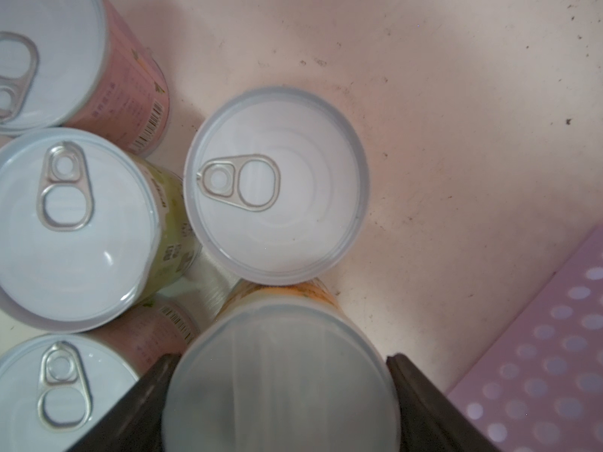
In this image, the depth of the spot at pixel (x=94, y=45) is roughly 0.09 m.
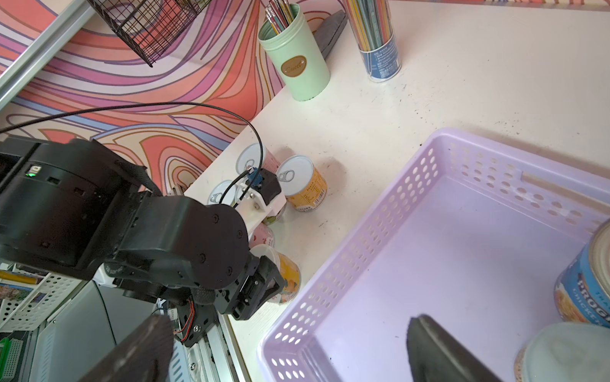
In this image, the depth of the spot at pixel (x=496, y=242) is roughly 0.31 m.
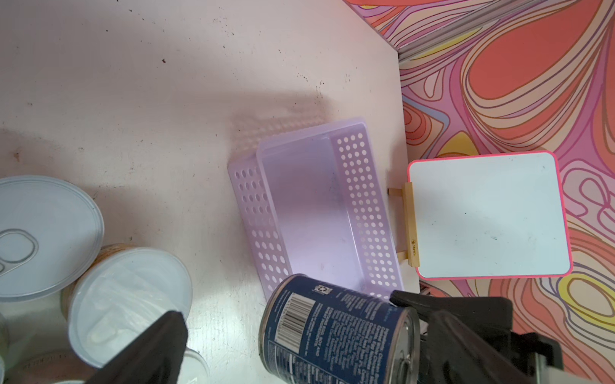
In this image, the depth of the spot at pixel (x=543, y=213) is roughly 0.61 m.
